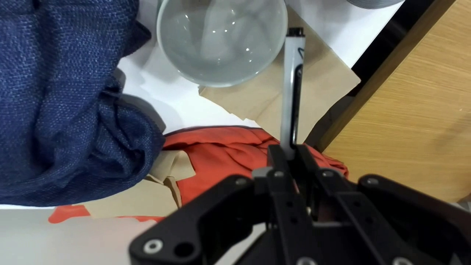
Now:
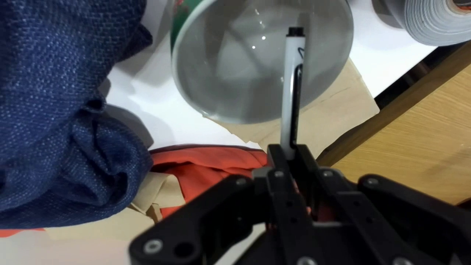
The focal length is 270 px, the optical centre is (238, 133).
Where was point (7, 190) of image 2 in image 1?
[56, 164]
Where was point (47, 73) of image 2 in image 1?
[78, 65]
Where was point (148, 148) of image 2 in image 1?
[162, 131]
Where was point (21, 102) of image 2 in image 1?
[62, 88]
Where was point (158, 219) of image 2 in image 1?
[174, 191]
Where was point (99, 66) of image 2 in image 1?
[112, 53]
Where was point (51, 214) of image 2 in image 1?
[90, 189]
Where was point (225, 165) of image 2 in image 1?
[228, 141]
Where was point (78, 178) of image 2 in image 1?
[107, 151]
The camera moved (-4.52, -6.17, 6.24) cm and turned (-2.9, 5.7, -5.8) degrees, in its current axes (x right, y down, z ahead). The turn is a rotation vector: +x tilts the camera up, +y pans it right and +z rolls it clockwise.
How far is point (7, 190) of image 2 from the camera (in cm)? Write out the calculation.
Same point in image 1: (56, 164)
Lens distortion: small
Without the rotation = (56, 164) rotated by (2.9, -5.7, 5.8) degrees = (13, 131)
Disparity in y = 131 − 190 = -59 px
Pixels from centre = 131 − 133 = -2 px
Depth = (focal length × move down − pixels from centre × move ahead) ÷ disparity = (270 × (-6.17) − (-2) × 6.24) ÷ (-59) = (-1665.9 − (-12.48)) ÷ (-59) = -1653.42 ÷ (-59) = 28.0 cm
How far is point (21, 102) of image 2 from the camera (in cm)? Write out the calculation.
Same point in image 1: (62, 88)
Lens distortion: small
Without the rotation = (62, 88) rotated by (2.9, -5.7, 5.8) degrees = (25, 49)
Disparity in y = 49 − 102 = -53 px
Pixels from centre = 49 − 133 = -84 px
Depth = (focal length × move down − pixels from centre × move ahead) ÷ disparity = (270 × (-6.17) − (-84) × 6.24) ÷ (-53) = (-1665.9 − (-524.16)) ÷ (-53) = -1141.74 ÷ (-53) = 21.5 cm
